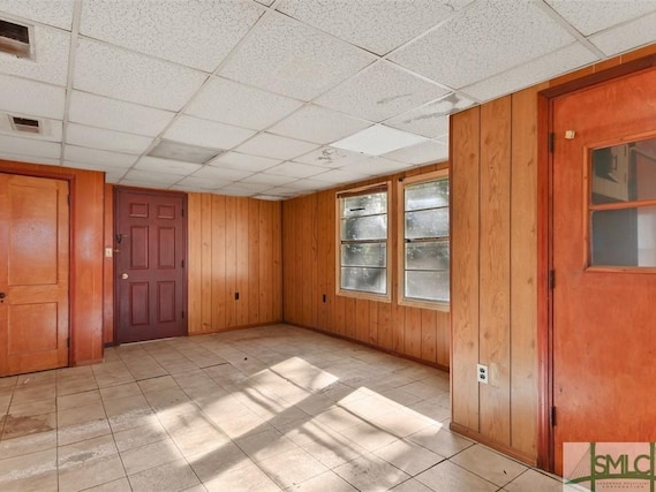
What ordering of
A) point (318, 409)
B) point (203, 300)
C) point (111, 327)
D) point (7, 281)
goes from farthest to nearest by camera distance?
point (203, 300) → point (111, 327) → point (7, 281) → point (318, 409)

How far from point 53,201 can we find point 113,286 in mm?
1614

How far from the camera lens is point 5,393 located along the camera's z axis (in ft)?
11.1

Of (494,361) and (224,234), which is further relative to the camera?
(224,234)

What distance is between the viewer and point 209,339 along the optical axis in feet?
18.8

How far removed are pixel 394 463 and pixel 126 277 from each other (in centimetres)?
480

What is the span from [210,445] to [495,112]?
3.17m

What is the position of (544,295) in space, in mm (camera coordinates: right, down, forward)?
(1387, 319, 2341)

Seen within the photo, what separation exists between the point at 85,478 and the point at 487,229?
3.11 m

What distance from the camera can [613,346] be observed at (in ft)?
6.86

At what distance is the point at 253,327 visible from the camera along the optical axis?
6641 mm

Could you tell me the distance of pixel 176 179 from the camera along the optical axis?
4.99 metres

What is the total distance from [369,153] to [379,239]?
5.27 feet

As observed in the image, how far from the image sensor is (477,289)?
2.69 meters

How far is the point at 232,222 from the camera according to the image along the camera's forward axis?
21.3 ft

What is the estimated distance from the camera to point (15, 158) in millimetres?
3828

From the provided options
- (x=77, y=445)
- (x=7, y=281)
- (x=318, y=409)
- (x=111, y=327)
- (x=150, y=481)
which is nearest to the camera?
(x=150, y=481)

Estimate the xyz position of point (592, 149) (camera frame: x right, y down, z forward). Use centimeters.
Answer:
(157, -58, 219)

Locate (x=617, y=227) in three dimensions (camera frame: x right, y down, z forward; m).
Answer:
(1.65, -0.11, 2.10)

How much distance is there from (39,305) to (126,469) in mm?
2883

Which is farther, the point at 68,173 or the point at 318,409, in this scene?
the point at 68,173

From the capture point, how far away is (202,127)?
298 cm

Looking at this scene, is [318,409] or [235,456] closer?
[235,456]
